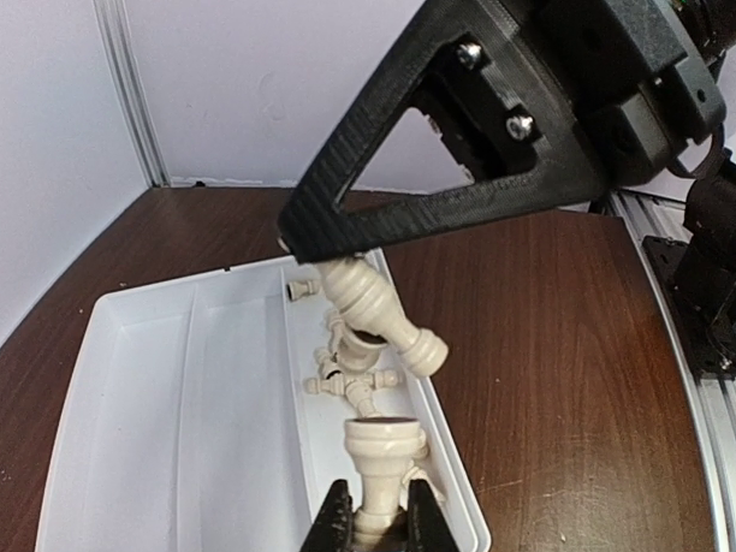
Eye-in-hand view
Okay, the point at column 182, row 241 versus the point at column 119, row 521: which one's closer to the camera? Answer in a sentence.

The point at column 182, row 241 and the point at column 119, row 521 differ in depth, and the closer of them is the point at column 119, row 521.

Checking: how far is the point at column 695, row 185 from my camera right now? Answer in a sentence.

The point at column 695, row 185 appears at a camera distance of 0.261 meters.

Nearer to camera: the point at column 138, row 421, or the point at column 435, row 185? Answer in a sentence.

Looking at the point at column 138, row 421 and the point at column 435, row 185, the camera sits closer to the point at column 138, row 421.

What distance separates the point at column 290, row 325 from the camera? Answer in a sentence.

Along the camera's viewing axis, the point at column 290, row 325 is 0.335 meters out.

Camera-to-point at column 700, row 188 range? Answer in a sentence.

The point at column 700, row 188 appears at a camera distance of 0.255 meters.

